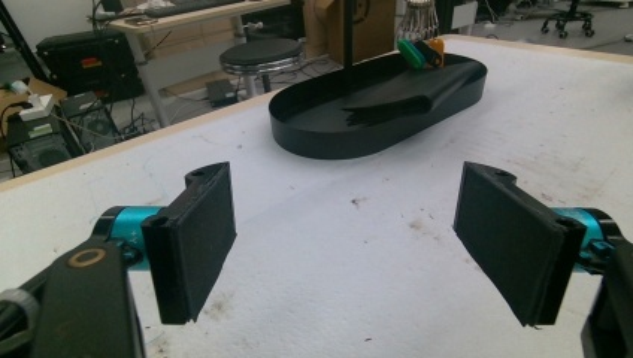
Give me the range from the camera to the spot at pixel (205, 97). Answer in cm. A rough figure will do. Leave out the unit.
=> 226
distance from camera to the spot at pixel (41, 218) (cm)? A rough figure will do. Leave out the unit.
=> 28
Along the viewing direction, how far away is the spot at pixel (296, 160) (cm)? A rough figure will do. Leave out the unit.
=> 32
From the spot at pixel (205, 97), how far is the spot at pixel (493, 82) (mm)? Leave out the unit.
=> 2128
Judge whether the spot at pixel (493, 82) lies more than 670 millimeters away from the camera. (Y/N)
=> N
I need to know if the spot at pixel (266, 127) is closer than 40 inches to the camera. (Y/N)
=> Y
